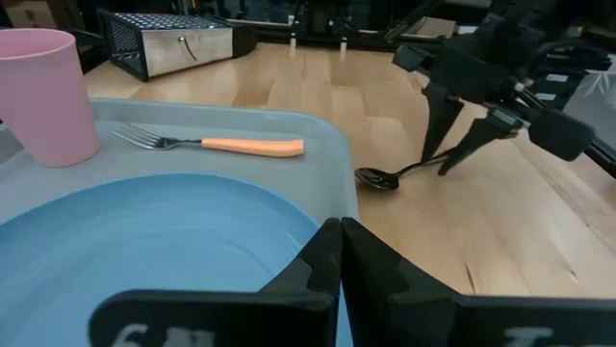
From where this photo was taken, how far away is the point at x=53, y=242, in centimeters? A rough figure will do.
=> 21 centimeters
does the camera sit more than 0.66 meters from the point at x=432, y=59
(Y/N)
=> N
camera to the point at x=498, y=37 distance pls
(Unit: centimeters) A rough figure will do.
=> 26 centimeters
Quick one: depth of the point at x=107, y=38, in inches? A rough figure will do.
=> 20 inches
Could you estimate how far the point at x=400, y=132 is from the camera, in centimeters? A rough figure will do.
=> 41 centimeters
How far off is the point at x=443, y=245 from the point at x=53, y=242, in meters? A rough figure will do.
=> 0.29 meters
